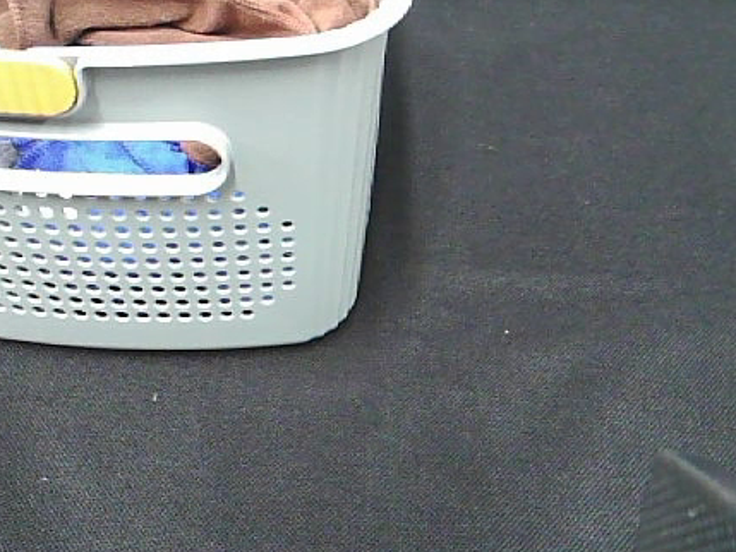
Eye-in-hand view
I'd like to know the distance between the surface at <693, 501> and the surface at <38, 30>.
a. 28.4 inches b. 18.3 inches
b.
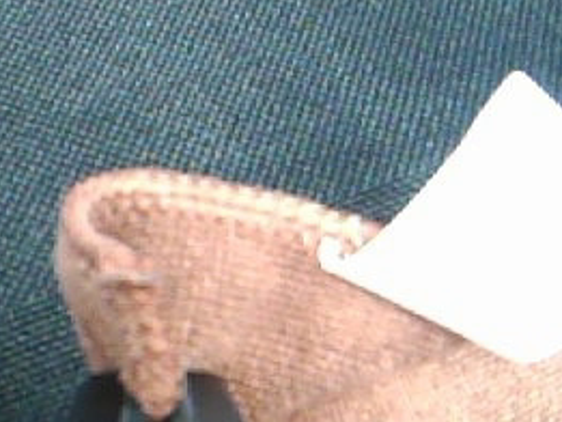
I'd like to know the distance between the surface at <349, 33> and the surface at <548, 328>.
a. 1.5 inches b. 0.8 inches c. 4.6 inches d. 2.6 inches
d.
